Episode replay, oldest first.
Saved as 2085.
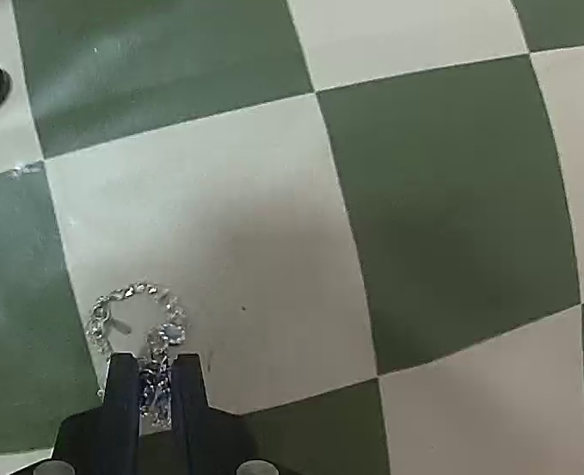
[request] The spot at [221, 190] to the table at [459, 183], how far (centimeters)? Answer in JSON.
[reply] {"answer_cm": 7.0}
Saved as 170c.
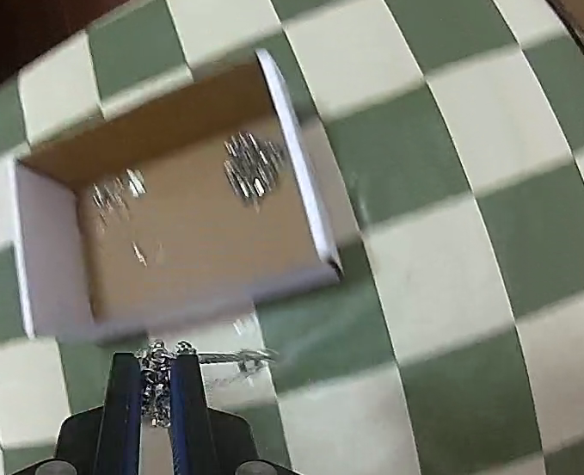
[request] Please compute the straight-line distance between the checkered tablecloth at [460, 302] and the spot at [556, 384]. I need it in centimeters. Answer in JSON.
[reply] {"answer_cm": 8.0}
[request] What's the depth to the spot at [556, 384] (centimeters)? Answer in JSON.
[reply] {"answer_cm": 28.1}
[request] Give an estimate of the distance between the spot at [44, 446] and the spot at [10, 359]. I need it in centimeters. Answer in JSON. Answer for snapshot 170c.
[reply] {"answer_cm": 7.4}
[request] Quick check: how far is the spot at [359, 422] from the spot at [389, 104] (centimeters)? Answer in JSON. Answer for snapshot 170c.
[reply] {"answer_cm": 19.6}
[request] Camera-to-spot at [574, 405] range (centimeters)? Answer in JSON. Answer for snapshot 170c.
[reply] {"answer_cm": 27.6}
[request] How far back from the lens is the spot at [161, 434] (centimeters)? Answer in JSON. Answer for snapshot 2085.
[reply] {"answer_cm": 14.0}
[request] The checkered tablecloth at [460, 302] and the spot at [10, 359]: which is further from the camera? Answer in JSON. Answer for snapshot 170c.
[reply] {"answer": "spot at [10, 359]"}
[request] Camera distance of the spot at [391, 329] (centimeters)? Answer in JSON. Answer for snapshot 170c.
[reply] {"answer_cm": 30.9}
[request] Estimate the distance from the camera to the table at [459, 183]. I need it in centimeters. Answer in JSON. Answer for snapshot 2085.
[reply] {"answer_cm": 15.2}
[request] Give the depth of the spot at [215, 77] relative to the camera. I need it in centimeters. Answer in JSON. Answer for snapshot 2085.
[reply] {"answer_cm": 14.0}
